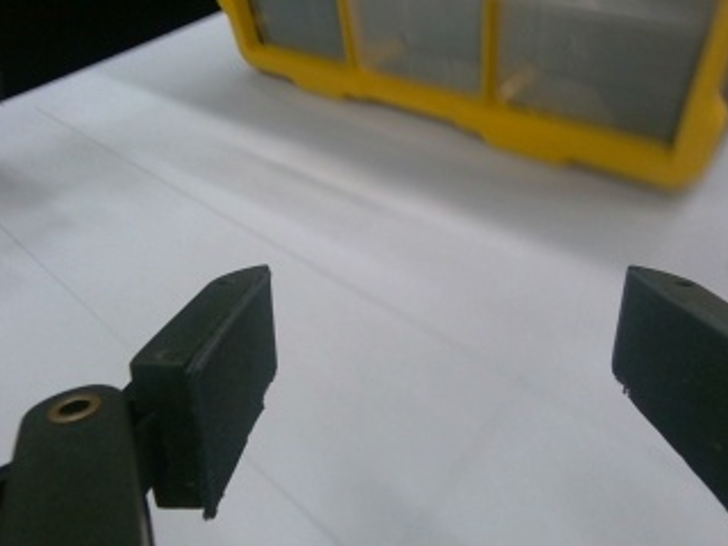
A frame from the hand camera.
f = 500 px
Q1. Please tell me the depth of the organizer near <601, 137> as seen from the camera. Round it.
A1. That's 11 inches.

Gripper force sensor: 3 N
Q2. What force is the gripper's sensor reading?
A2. The gripper's force sensor reads 3 N.

Q3. distance between pixel <569, 83> and pixel <460, 60>? Round it.
A3. I'd say 3 inches.

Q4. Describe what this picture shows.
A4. Two dark gripper fingers are open above a white surface with faint lines, with a yellow-framed case with clear panels in the background.

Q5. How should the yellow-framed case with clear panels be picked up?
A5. Keep it level and grip its frame firmly.

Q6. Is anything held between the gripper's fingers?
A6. No, nothing is held.

